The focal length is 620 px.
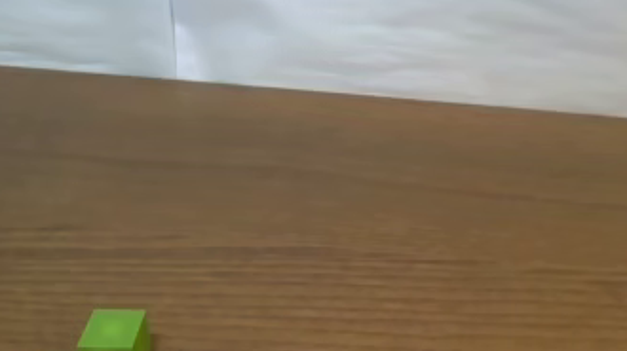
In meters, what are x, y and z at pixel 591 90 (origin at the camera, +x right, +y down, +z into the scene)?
(0.279, -0.086, 0.604)

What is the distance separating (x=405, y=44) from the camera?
0.611 m

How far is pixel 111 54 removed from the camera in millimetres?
664

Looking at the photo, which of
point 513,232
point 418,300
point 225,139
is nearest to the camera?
point 418,300

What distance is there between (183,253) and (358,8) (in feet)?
1.020

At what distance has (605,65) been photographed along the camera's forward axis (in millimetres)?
590

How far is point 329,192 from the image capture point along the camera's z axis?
1.563 feet

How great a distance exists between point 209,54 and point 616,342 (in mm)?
469

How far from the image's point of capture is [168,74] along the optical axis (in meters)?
0.666

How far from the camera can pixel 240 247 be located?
0.416 m

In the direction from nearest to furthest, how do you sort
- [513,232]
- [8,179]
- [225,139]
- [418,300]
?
[418,300], [513,232], [8,179], [225,139]

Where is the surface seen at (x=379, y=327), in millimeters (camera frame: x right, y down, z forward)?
(38, 87, 350)

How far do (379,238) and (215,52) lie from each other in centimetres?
31.1

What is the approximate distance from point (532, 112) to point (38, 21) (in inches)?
19.84

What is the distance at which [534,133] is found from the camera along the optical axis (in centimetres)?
57.3

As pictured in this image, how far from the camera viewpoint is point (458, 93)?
0.629 meters

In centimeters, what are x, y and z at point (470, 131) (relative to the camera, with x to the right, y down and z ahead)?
(14.7, -4.1, 57.3)

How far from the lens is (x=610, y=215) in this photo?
1.490ft

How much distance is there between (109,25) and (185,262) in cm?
34.2

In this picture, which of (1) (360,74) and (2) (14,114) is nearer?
(2) (14,114)

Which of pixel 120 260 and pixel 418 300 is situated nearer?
pixel 418 300

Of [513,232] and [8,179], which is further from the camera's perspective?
[8,179]

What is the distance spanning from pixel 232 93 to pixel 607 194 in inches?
14.27
